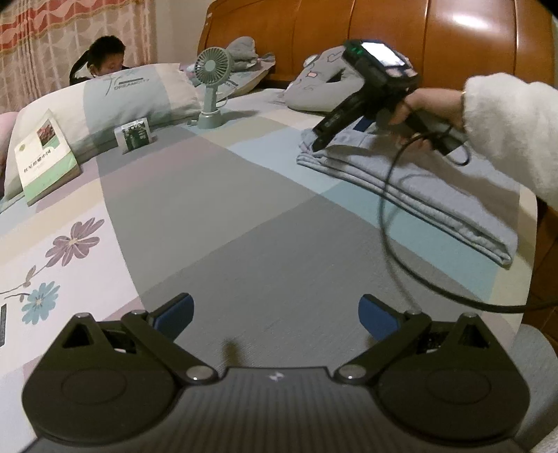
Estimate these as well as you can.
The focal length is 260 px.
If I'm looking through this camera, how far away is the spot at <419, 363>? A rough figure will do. 6 cm.
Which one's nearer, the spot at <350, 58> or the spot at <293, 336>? The spot at <293, 336>.
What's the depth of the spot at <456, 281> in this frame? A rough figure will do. 21 cm.
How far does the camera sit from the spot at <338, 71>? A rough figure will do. 61 cm.
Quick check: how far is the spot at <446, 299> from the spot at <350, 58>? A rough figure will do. 28 cm.
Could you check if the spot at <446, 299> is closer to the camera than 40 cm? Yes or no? Yes.
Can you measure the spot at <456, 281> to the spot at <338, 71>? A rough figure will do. 65 cm.
